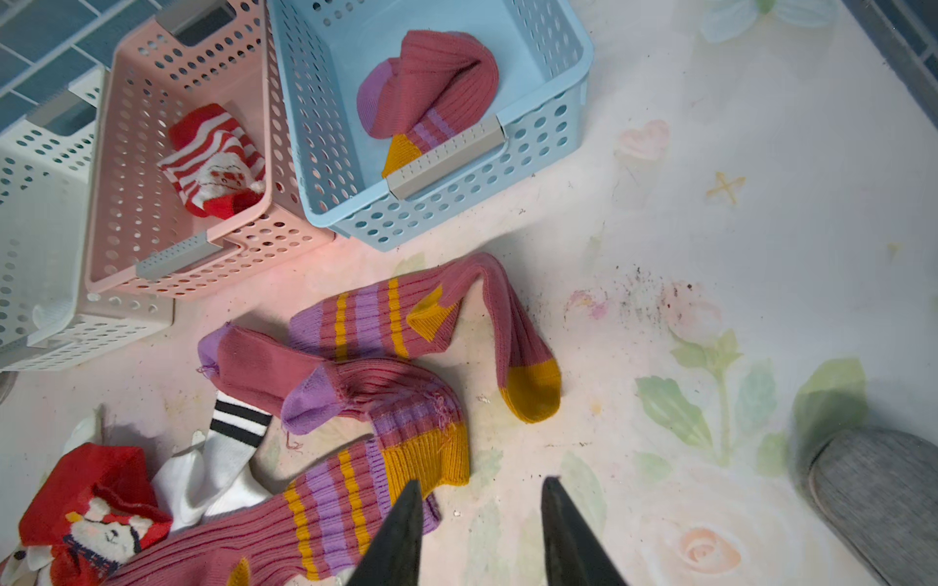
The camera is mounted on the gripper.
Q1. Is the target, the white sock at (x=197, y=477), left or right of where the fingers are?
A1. left

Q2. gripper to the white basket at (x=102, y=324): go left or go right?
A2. left

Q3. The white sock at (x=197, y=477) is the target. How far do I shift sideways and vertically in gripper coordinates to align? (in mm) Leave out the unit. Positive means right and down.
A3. (-246, 171)

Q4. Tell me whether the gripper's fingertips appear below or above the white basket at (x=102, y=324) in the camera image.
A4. Below

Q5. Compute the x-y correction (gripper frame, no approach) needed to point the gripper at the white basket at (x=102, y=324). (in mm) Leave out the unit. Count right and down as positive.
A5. (-372, 76)

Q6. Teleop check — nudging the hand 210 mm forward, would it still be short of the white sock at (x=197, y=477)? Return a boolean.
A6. False

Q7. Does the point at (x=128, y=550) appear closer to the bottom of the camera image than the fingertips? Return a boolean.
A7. True

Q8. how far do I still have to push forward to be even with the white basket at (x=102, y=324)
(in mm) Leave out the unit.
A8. 219

